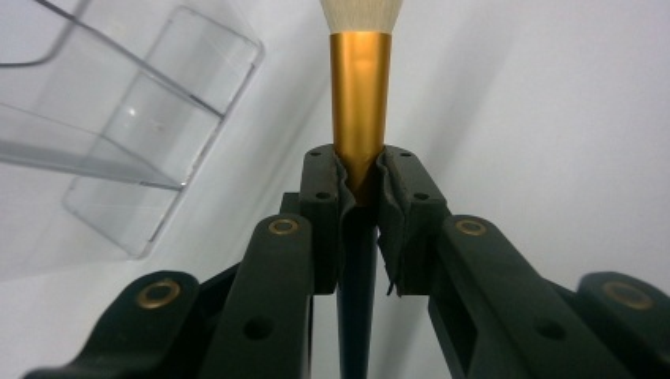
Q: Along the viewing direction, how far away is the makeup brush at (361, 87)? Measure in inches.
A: 3.4
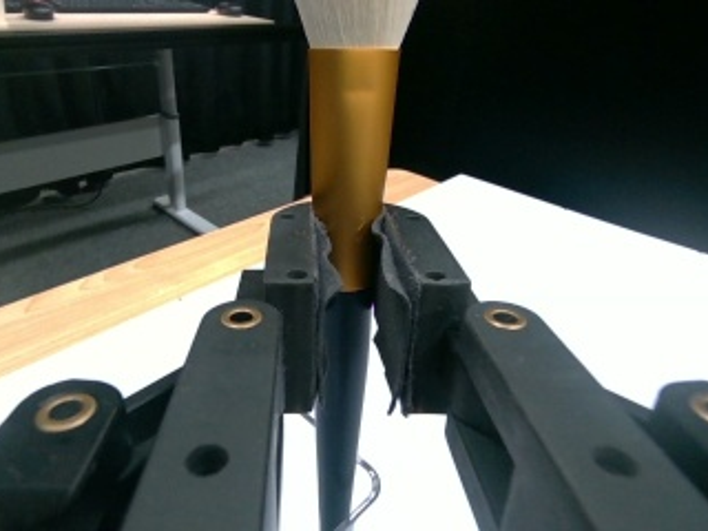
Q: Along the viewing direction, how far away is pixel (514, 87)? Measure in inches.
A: 30.1
